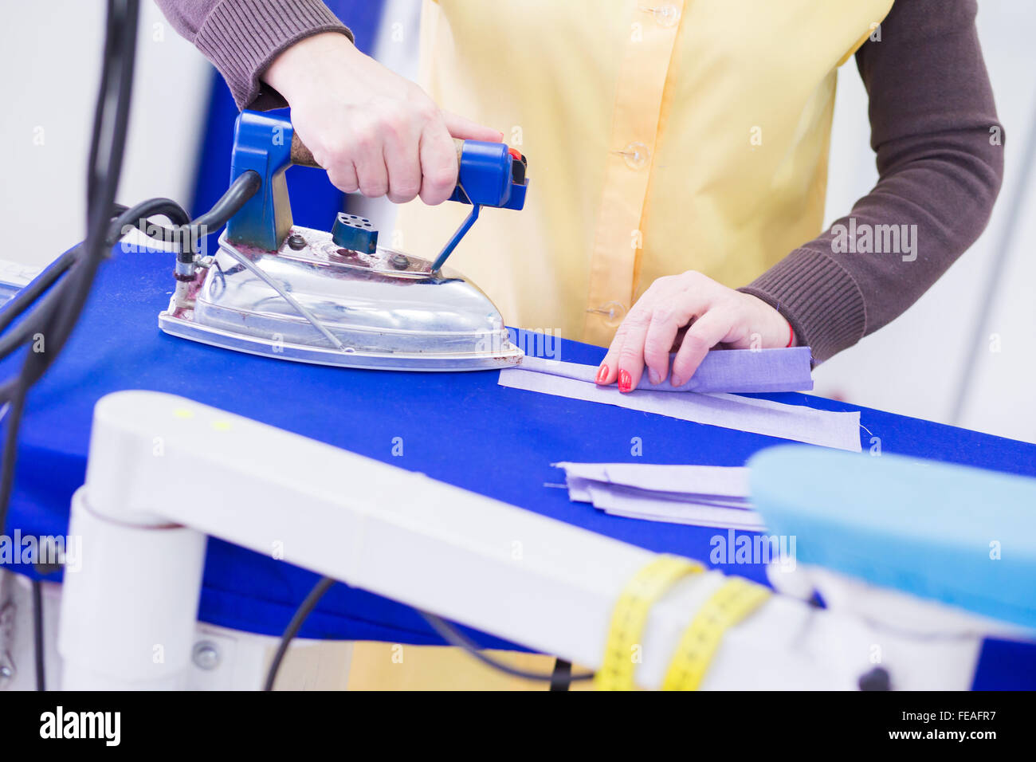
Question: What is the distance between the camera and the iron? Reply in plain English.
Answer: Around 84.4 centimetres.

Question: How far off is the spot at (586, 324) from whoever took this picture? Reply in plain English.
Answer: That's 108.0 centimetres.

Question: Work out how far the brown knit cuff at pixel (814, 300) is from the camera's viewpoint. Reply in plain English.
Answer: It's 93.1 centimetres away.

Question: The yellow measuring tape at pixel (636, 619) is less than 90 centimetres from camera, true? Answer yes or no.
Answer: Yes.

Question: Let me know the depth of the blue iron handle. Reply in plain English.
Answer: I'd estimate 82.2 centimetres.

Question: distance from camera to the white fabric strip at pixel (704, 409)? Reply in plain English.
Answer: That's 85.0 centimetres.

Question: Which sits closer to the camera, the spot at (447, 346) or the spot at (721, 604), in this frame? Reply in plain English.
Answer: The spot at (721, 604) is nearer the lens.

